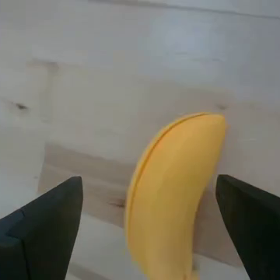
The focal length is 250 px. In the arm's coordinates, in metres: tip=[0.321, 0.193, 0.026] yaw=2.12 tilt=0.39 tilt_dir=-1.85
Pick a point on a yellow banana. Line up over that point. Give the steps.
Yellow banana: pixel (176, 194)
Spot straight below the gripper: (153, 179)
Gap right in the picture ≈ 0.011 m
Gap up in the picture ≈ -0.008 m
Picture right, in the arm's axes = (cos(yaw), sin(yaw)) = (cos(2.12), sin(2.12)) = (-0.522, 0.853)
Picture up, in the arm's axes = (-sin(yaw), cos(yaw)) = (-0.853, -0.522)
Move = gap right × picture right + gap up × picture up = 0.011 × (-0.522, 0.853) + (-0.008) × (-0.853, -0.522) = (0.001, 0.014) m
New position = tip + move = (0.321, 0.193) + (0.001, 0.014) = (0.322, 0.207) m
Length of the move = √(0.001² + 0.014²) = 0.014 m
Lined up before the move (within 0.02 m)? 0.014 < 0.02, so yes
